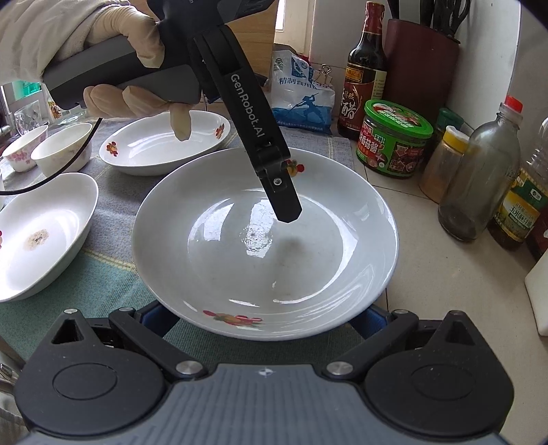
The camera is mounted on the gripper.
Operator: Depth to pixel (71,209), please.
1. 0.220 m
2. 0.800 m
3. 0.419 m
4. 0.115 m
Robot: 1
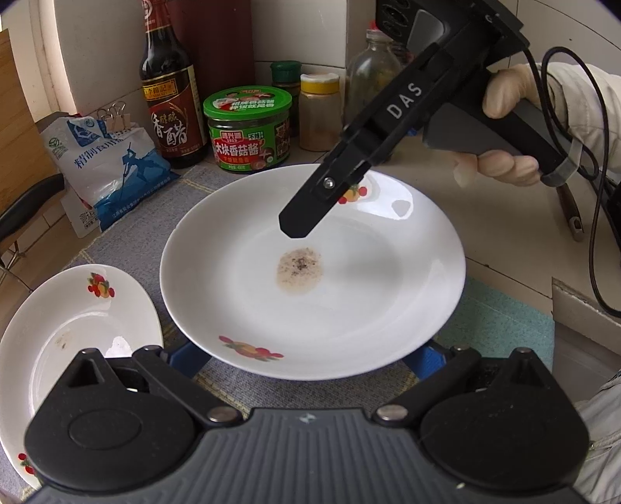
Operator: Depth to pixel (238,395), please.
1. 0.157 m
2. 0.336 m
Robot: 1
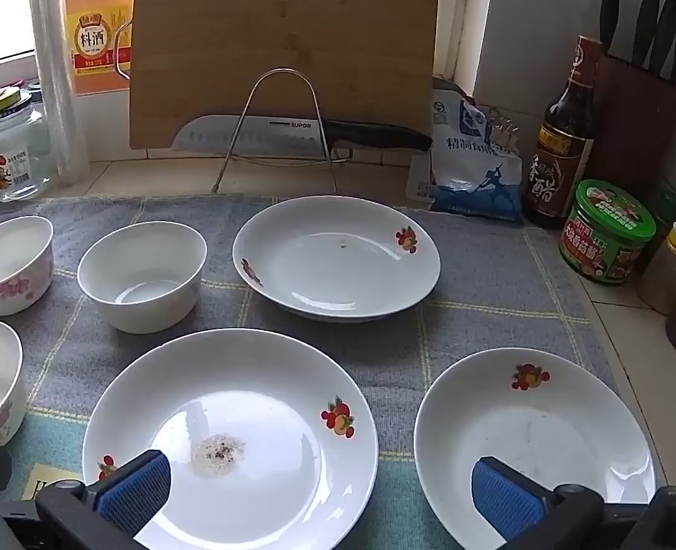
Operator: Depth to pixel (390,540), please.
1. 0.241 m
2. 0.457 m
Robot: 1
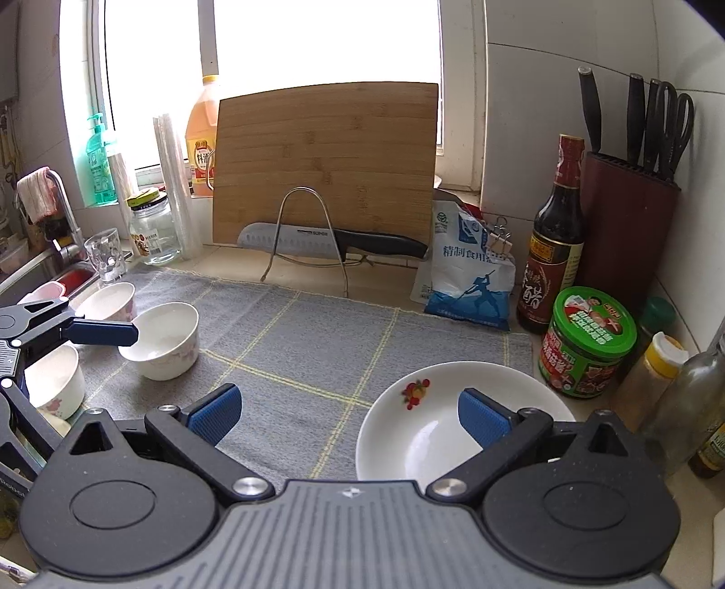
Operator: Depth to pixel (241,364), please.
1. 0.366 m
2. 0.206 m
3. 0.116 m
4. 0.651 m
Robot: 1
